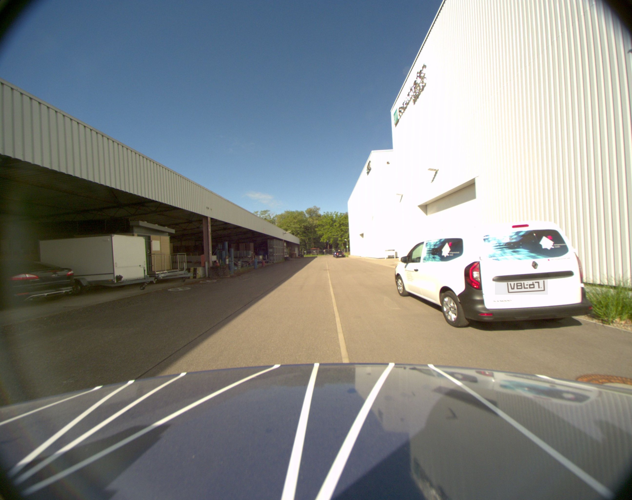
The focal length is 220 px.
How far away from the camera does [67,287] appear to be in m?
7.51

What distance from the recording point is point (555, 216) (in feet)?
22.0

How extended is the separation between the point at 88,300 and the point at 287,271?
11795 mm

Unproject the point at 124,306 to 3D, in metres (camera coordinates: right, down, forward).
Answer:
(-6.31, 1.75, 7.26)

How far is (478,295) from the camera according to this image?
3.43 metres

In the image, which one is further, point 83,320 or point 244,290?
point 244,290

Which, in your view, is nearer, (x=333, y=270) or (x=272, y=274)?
(x=272, y=274)

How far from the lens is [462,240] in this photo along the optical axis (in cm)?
382

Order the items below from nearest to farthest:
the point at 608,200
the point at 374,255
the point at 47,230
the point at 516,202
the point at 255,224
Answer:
the point at 608,200
the point at 516,202
the point at 47,230
the point at 255,224
the point at 374,255

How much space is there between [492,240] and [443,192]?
11.0m

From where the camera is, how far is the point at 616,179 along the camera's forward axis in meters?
5.28

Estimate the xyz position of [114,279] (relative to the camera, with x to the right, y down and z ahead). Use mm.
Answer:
(-8067, 1072, 8852)

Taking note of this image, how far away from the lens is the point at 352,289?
30.7 ft

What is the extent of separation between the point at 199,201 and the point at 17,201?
882 cm

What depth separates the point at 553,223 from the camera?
6767mm

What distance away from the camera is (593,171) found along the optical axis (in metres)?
5.71

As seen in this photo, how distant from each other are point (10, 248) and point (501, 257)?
19734mm

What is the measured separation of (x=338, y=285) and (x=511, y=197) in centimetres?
766

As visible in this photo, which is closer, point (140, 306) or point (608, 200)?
point (608, 200)

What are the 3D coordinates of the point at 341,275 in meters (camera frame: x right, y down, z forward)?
(1.69, 1.56, 15.25)

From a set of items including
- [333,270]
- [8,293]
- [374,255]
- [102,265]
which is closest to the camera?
[8,293]

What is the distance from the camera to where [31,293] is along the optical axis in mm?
6514

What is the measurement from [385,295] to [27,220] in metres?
23.0
